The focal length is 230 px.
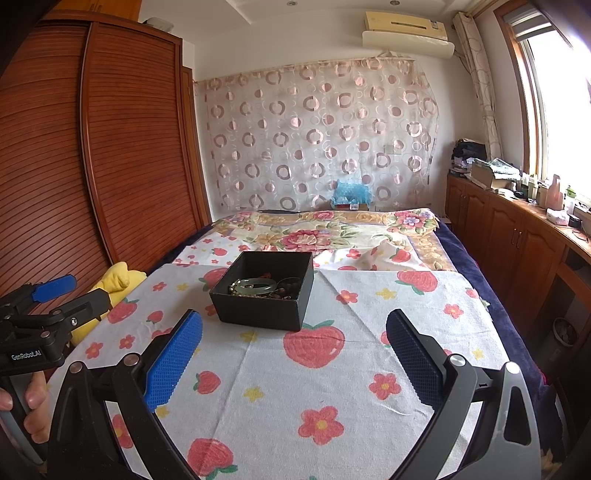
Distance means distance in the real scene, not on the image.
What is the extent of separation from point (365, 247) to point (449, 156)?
5.092ft

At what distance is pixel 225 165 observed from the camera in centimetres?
215.6

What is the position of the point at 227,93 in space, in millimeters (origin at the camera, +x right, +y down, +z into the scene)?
(-664, -1545, 1807)

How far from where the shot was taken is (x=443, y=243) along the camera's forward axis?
3.267 ft

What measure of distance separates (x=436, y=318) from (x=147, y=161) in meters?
1.279

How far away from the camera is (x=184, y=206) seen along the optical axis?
126.0cm

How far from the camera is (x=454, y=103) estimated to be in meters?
1.412

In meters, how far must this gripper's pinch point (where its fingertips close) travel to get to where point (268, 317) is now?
0.175

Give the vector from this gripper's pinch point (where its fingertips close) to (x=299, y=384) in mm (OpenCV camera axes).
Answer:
(5, 113, 91)

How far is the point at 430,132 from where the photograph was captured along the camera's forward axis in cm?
160.1

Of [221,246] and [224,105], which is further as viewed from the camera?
[224,105]

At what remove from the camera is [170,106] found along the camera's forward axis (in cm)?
100.1

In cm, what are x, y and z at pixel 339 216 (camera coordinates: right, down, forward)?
(28.7, -20.9, 142.2)

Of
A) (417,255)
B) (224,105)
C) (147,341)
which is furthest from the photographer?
(224,105)

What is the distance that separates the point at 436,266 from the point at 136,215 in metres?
1.384

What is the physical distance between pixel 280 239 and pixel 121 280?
853 millimetres

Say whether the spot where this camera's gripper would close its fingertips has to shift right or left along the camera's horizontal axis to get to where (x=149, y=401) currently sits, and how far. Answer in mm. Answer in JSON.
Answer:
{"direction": "left", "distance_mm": 49}

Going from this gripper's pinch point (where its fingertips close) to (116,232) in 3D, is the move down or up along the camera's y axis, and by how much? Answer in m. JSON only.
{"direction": "up", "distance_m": 0.109}

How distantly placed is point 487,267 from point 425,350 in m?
1.710

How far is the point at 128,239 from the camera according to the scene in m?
0.843

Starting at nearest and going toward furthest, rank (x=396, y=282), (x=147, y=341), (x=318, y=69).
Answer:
(x=147, y=341) → (x=396, y=282) → (x=318, y=69)

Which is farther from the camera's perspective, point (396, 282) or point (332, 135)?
point (332, 135)

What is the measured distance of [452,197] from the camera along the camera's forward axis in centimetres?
172.1

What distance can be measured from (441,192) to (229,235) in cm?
195.0

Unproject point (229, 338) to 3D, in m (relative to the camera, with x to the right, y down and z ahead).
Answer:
(-0.090, 0.124, 0.292)

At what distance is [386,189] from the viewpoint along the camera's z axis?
1.959 m

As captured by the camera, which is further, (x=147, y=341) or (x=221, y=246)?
(x=221, y=246)
